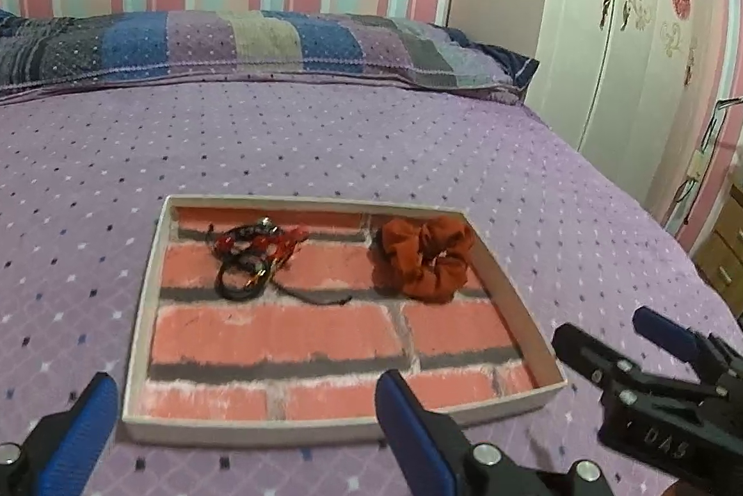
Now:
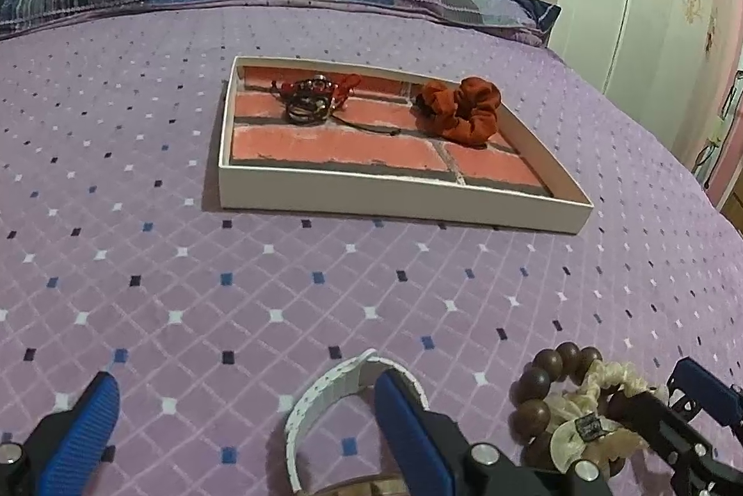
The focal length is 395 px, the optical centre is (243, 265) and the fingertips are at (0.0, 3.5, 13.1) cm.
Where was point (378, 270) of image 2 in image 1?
out of view
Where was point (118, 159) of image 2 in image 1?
[35, 351]
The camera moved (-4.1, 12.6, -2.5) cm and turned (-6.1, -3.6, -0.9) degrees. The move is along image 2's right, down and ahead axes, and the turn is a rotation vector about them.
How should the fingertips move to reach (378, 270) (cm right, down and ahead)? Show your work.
Same point in image 1: out of view, so can't triangulate
Estimated depth ≈ 23.1 cm
Right of the camera ≈ 8.2 cm
Down from the camera ≈ 0.3 cm
From the fingertips = (right, down, depth) − fingertips = (8.2, 0.3, 23.1) − (0.0, 3.5, 13.1) = (8.2, -3.2, 10.0) cm
Between the fingers? no
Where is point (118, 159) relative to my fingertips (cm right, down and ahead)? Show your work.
Same point in image 1: (35, 351)
Lens distortion: too large to triangulate
Estimated depth ≈ 31.7 cm
Right of the camera ≈ -10.7 cm
Down from the camera ≈ -9.0 cm
From the fingertips = (right, down, depth) − fingertips = (-10.7, -9.0, 31.7) − (0.0, 3.5, 13.1) = (-10.7, -12.5, 18.6) cm
Between the fingers? no
